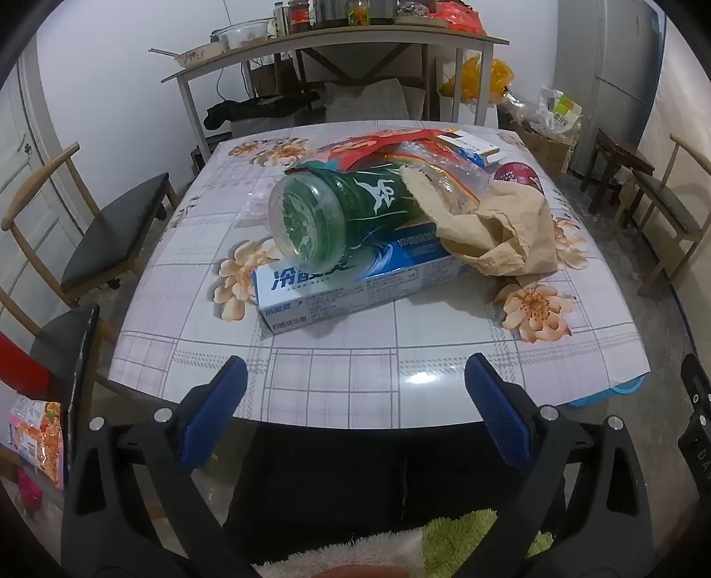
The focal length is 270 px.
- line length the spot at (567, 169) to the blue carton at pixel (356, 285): 2.003 meters
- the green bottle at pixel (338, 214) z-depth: 0.160 meters
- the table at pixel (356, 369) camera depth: 0.195 meters
